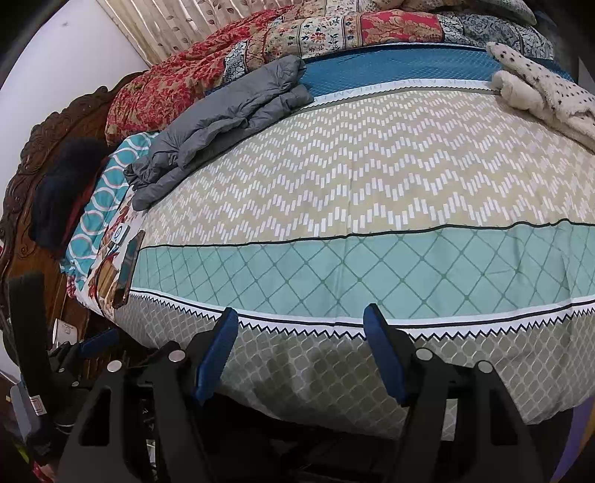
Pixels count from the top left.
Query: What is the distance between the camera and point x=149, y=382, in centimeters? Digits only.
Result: 6.0
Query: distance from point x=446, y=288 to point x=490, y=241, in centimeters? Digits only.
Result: 6.1
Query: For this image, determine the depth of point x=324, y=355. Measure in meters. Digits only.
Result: 0.159
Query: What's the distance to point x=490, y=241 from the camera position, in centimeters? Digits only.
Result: 14.1
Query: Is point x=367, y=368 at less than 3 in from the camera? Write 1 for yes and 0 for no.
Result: 0
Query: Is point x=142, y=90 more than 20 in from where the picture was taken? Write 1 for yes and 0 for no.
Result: 1
